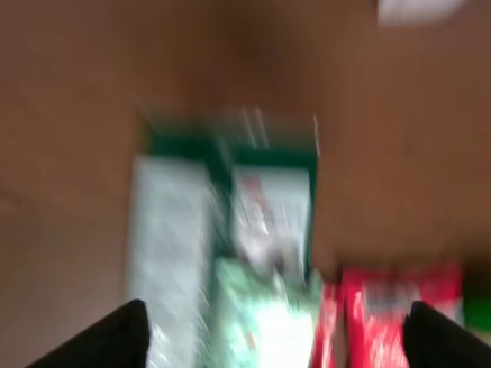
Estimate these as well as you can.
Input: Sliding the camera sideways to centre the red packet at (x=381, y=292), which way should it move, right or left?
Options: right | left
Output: right
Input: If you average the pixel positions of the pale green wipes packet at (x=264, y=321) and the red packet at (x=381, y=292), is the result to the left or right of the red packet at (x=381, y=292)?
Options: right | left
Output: left
